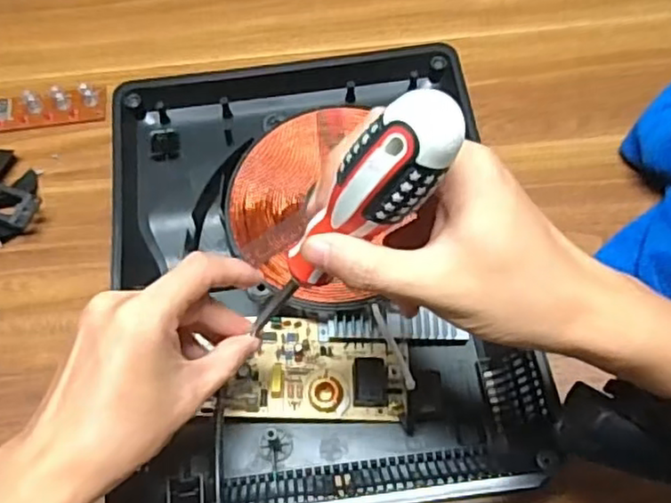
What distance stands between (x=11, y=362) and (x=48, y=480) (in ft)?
0.72

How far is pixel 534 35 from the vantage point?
0.62m

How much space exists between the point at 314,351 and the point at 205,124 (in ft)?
0.70

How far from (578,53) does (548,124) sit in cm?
8.7

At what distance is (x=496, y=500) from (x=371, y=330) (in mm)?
135

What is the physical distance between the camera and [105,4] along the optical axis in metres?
0.67

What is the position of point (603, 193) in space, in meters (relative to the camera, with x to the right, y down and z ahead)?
(0.211, -0.045, 0.536)

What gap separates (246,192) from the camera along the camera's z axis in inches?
18.80

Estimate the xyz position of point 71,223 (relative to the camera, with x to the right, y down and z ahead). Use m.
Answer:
(-0.217, -0.023, 0.536)

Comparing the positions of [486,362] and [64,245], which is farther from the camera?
[64,245]

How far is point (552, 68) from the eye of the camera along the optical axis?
1.989 ft

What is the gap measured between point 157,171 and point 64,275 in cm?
11.1

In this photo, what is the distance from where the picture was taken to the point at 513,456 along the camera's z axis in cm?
41.5

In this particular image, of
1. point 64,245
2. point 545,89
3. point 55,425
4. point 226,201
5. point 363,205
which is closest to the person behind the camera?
point 363,205

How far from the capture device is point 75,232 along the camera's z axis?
53.2 cm

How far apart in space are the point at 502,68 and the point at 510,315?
386mm

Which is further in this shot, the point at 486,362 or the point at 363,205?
the point at 486,362

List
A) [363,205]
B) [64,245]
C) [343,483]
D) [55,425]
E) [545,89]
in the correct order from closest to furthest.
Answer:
[363,205] → [55,425] → [343,483] → [64,245] → [545,89]

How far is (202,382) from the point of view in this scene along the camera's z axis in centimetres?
33.8

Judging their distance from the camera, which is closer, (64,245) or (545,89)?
(64,245)

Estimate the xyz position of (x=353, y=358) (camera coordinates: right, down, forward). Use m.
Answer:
(0.012, 0.072, 0.445)

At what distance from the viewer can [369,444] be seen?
16.86 inches

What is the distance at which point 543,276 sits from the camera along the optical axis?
279 millimetres
